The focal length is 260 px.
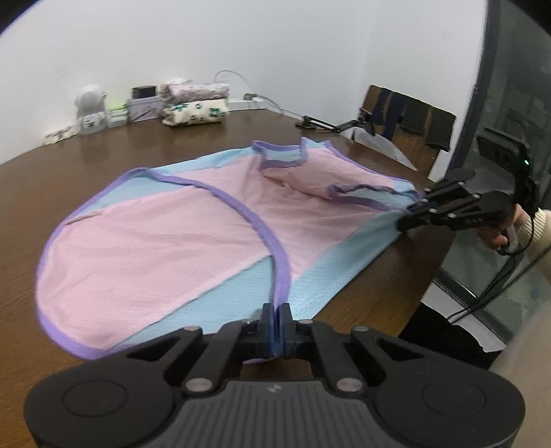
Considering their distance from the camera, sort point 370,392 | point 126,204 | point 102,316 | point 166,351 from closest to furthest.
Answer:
point 370,392
point 166,351
point 102,316
point 126,204

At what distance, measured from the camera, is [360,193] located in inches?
13.30

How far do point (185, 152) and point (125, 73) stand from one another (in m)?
0.431

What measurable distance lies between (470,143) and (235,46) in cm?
114.4

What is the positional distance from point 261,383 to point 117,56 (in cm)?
79.9

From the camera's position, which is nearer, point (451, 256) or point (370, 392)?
point (370, 392)

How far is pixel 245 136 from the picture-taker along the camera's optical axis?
49.3 centimetres

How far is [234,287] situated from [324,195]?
178 mm

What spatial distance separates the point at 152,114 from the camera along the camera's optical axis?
573 mm

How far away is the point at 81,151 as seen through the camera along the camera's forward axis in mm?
385

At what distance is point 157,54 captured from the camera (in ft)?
1.687

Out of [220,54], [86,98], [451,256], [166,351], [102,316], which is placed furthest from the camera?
[451,256]

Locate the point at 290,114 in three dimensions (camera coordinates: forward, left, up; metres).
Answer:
(0.965, -0.062, 0.568)

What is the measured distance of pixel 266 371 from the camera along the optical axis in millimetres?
146

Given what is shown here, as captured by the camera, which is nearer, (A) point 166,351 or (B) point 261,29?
(A) point 166,351

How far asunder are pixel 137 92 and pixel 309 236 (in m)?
0.647

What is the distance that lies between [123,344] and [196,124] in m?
0.533

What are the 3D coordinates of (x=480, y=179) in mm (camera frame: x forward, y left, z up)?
(243, -264, 92)

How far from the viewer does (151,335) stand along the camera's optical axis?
0.494 feet

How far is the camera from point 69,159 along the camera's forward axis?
0.354m

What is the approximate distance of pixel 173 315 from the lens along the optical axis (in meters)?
0.166

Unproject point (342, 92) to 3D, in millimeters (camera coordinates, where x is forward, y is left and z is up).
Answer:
(1076, -336, 787)

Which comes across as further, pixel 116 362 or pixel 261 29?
pixel 261 29
